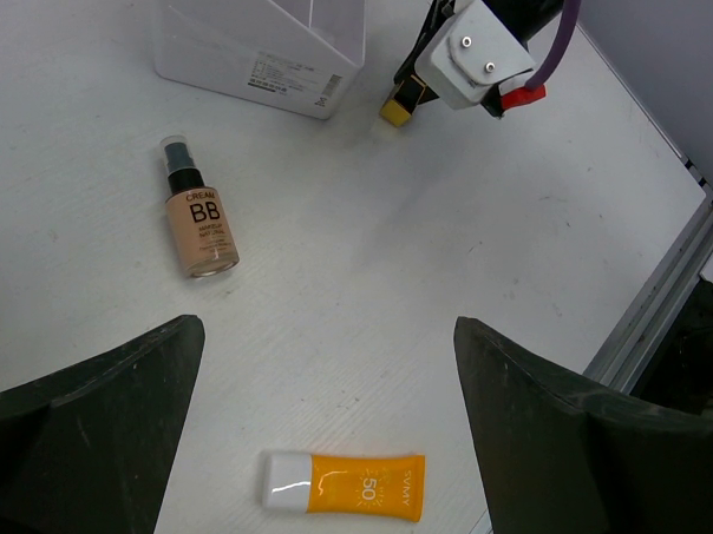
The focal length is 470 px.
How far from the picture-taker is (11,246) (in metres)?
0.278

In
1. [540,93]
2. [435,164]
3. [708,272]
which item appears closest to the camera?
[540,93]

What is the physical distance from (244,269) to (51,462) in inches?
10.33

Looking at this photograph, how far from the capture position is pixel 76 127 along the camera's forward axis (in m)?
0.313

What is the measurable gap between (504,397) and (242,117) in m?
0.325

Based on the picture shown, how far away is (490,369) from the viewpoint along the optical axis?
11.3cm

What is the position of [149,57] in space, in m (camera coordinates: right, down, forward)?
(-0.158, -0.160, 0.348)

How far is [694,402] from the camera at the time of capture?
0.462m

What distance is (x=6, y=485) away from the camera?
6.4 centimetres

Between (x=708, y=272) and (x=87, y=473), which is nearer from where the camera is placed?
(x=87, y=473)

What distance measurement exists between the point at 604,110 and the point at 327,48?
1.297ft

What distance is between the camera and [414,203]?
0.407 m

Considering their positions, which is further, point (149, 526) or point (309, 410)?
point (309, 410)

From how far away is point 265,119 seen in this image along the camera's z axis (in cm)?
37.3

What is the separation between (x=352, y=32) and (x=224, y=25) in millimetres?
100

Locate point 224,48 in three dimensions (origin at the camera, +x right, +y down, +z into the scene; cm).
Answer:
(-9.0, -14.9, 31.5)

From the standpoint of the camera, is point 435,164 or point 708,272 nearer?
point 435,164

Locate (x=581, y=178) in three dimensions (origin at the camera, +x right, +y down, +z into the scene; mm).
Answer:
(241, -95, 503)

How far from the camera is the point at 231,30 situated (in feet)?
0.977

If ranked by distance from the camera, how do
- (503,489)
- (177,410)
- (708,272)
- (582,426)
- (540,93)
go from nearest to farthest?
(582,426)
(503,489)
(177,410)
(540,93)
(708,272)

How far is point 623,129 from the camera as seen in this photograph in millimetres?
556

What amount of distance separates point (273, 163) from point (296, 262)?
82mm

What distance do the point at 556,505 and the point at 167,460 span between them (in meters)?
0.096
